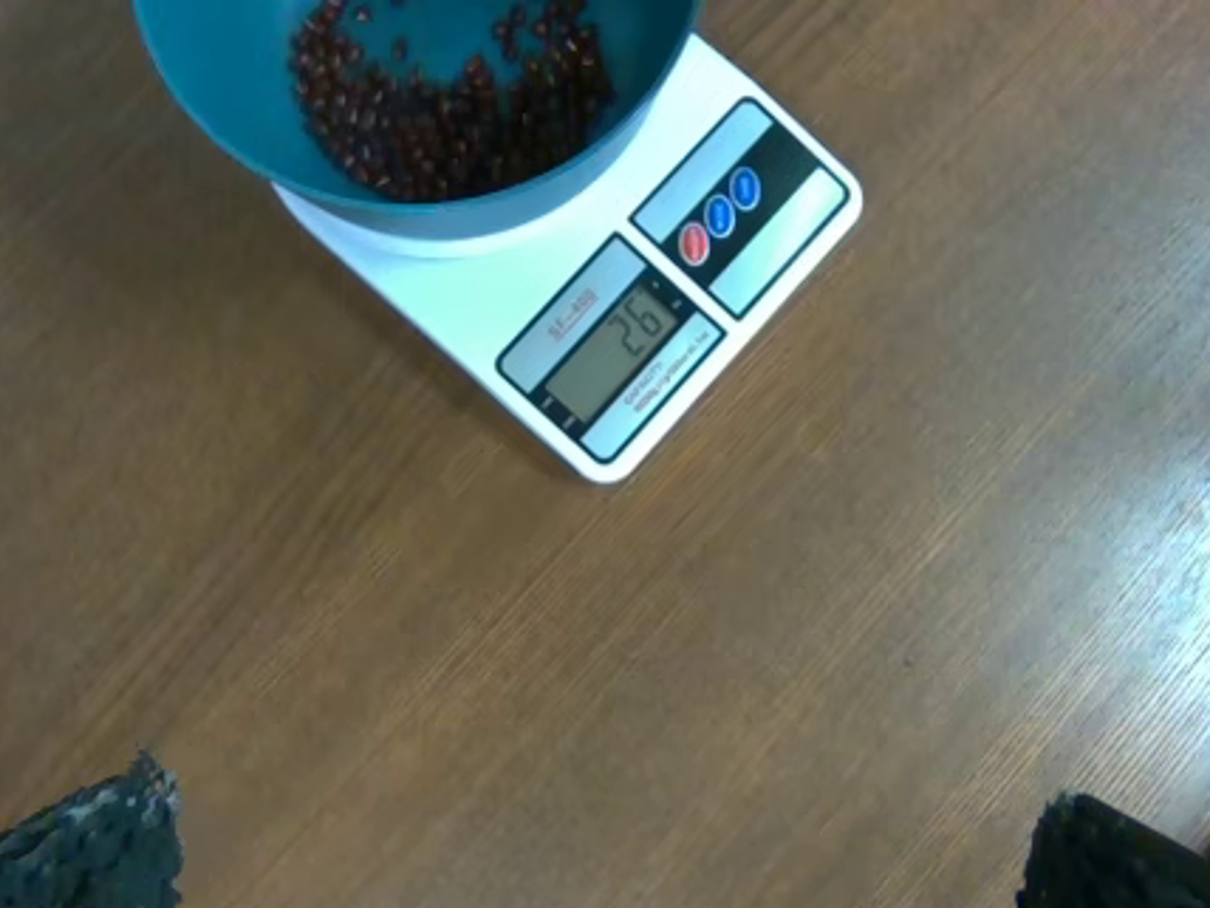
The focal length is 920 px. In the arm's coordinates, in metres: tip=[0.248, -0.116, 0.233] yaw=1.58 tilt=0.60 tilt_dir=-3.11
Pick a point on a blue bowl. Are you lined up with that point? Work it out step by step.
Blue bowl: pixel (216, 41)
Going straight down, the gripper lands at: (624, 700)
Offset right in the image ~ -0.130 m
Offset up in the image ~ 0.208 m
Image right, in the arm's axes = (cos(yaw), sin(yaw)) = (cos(1.58), sin(1.58)) = (-0.009, 1.000)
Image up, in the arm's axes = (-sin(yaw), cos(yaw)) = (-1.000, -0.009)
Move = offset right * image right + offset up * image up = -0.130 * (-0.009, 1.000) + 0.208 * (-1.000, -0.009) = (-0.207, -0.132) m
Target = tip + move = (0.248, -0.116) + (-0.207, -0.132) = (0.041, -0.248) m
Distance to move = sqrt((-0.207)**2 + (-0.132)**2) = 0.246 m
Lined up (within 0.02 m)? 0.246 >= 0.02, so no
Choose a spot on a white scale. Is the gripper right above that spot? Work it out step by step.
White scale: pixel (595, 309)
Going straight down, the gripper lands at: (624, 700)
Offset right in the image ~ -0.012 m
Offset up in the image ~ 0.141 m
Image right, in the arm's axes = (cos(yaw), sin(yaw)) = (cos(1.58), sin(1.58)) = (-0.009, 1.000)
Image up, in the arm's axes = (-sin(yaw), cos(yaw)) = (-1.000, -0.009)
Move = offset right * image right + offset up * image up = -0.012 * (-0.009, 1.000) + 0.141 * (-1.000, -0.009) = (-0.141, -0.013) m
Target = tip + move = (0.248, -0.116) + (-0.141, -0.013) = (0.107, -0.129) m
Distance to move = sqrt((-0.141)**2 + (-0.013)**2) = 0.142 m
Lined up (within 0.02 m)? 0.142 >= 0.02, so no
